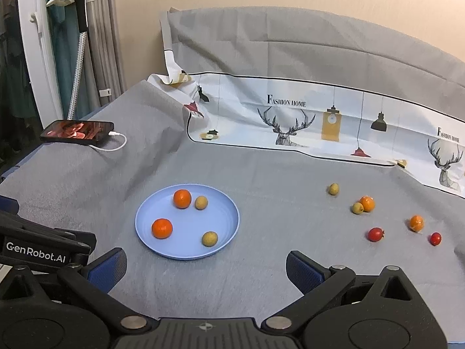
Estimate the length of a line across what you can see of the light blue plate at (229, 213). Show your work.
True size ~ 19.5 cm
Opposite edges: (134, 222), (239, 222)
Apparent size = 239 - 134 = 105 px
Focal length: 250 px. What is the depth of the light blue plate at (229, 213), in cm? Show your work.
Depth = focal length * true size / apparent size = 250 * 19.5 / 105 = 46.4 cm
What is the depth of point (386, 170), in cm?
57.0
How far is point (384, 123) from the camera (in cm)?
60.6
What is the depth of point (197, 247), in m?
0.426
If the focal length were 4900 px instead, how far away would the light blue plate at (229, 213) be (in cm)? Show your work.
Depth = focal length * true size / apparent size = 4900 * 19.5 / 105 = 910.0 cm
